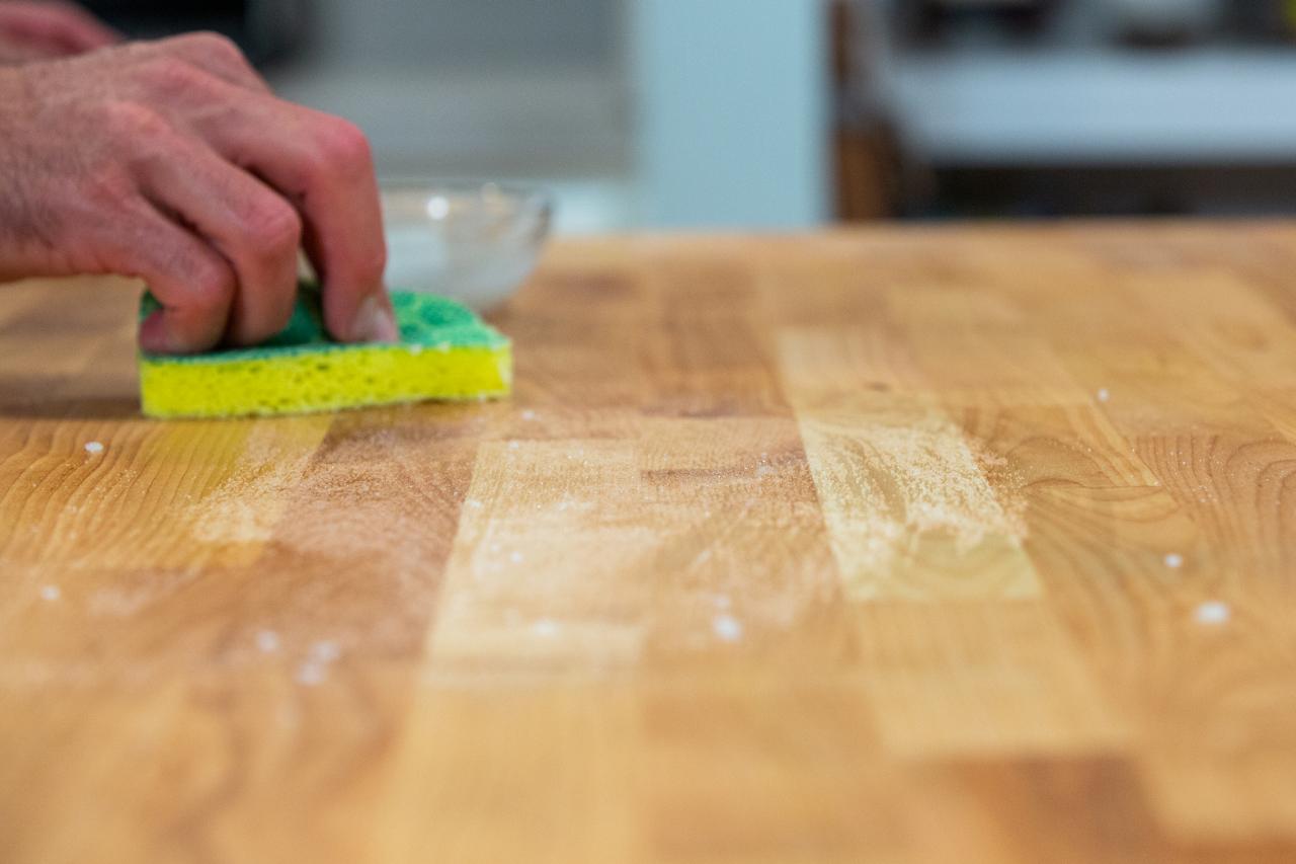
What's the distance to the clear glass bowl seen at (463, 238) from the camera position?
(A) 817 millimetres (B) 374 millimetres
A
What's the distance to the sponge seen at (333, 366) from the camera position?
(A) 465 millimetres (B) 1033 millimetres (C) 693 millimetres
C
What would the sponge seen at (333, 366) measure tip to tip?
(A) 238 millimetres (B) 112 millimetres (C) 53 millimetres (D) 503 millimetres
B
